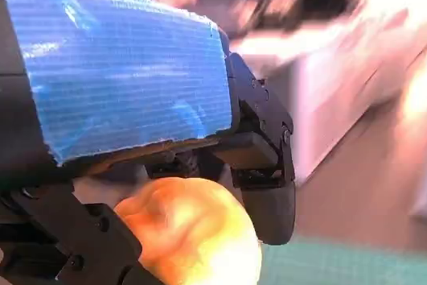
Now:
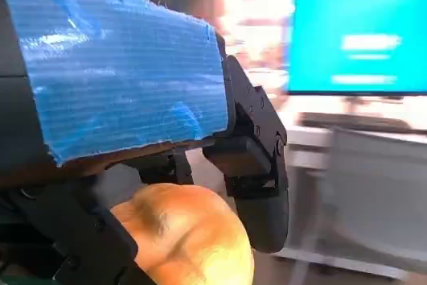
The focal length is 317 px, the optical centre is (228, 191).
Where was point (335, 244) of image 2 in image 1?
out of view
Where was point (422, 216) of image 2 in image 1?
out of view
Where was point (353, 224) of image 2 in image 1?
out of view
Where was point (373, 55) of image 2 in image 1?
out of view
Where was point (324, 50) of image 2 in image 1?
out of view
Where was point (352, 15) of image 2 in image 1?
out of view
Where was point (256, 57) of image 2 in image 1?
out of view
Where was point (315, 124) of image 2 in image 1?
out of view
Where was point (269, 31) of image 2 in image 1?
out of view
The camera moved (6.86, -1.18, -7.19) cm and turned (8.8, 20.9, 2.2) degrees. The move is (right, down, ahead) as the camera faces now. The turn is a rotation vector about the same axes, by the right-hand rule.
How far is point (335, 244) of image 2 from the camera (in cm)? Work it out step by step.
Match in image 1: out of view, so can't triangulate
Depth ~ 115.3 cm
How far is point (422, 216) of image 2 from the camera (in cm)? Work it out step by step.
Match in image 1: out of view, so can't triangulate
Depth ~ 99.8 cm
